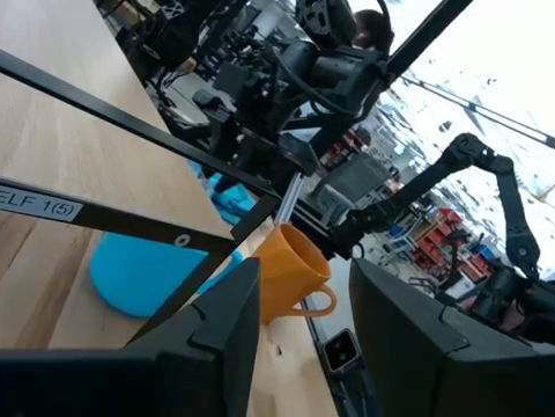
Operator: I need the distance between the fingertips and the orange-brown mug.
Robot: 0.315 m.
